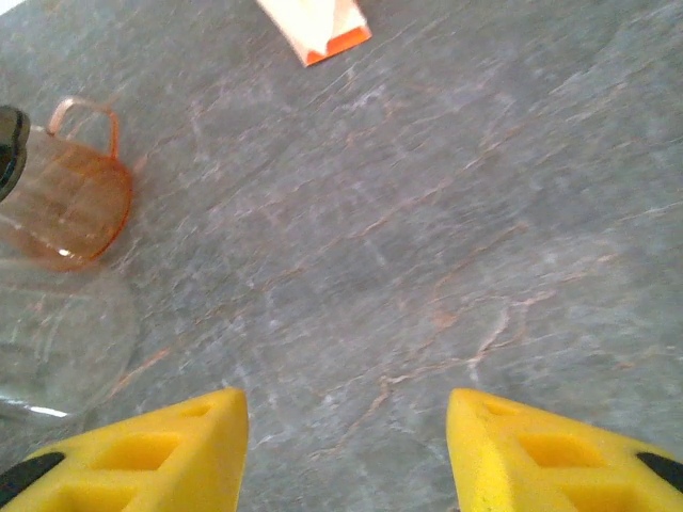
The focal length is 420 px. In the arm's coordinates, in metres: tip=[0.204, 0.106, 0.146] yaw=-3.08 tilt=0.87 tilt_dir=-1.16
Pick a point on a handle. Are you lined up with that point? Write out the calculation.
Handle: at (114, 149)
Where the gripper would land if it went straight down: (446, 406)
Gap right in the image ~ -0.247 m
Gap up in the image ~ 0.196 m
Image right, in the arm's axes = (cos(yaw), sin(yaw)) = (cos(-3.08), sin(-3.08)) = (-0.998, -0.062)
Image up, in the arm's axes = (-sin(yaw), cos(yaw)) = (0.062, -0.998)
Move = gap right * image right + gap up * image up = -0.247 * (-0.998, -0.062) + 0.196 * (0.062, -0.998) = (0.259, -0.180) m
New position = tip + move = (0.204, 0.106) + (0.259, -0.180) = (0.463, -0.074) m
Length of the move = sqrt(0.259**2 + (-0.180)**2) = 0.315 m
Lined up (within 0.02 m)? 0.315 >= 0.02, so no
